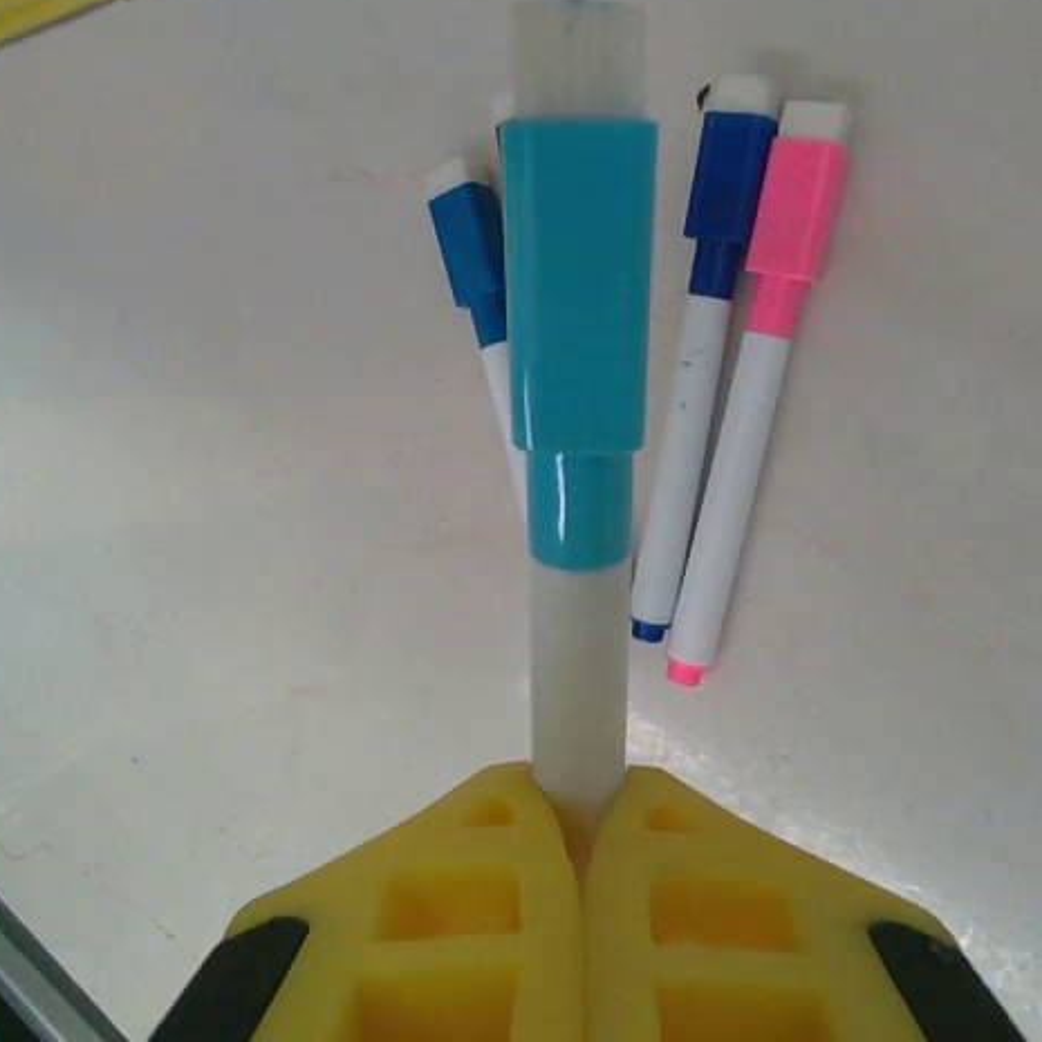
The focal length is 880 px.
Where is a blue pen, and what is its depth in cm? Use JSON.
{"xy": [740, 124], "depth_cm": 15.9}
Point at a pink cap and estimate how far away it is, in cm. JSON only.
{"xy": [684, 673], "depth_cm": 18.3}
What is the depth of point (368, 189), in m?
0.21
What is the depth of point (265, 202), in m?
0.23
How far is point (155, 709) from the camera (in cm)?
27.4
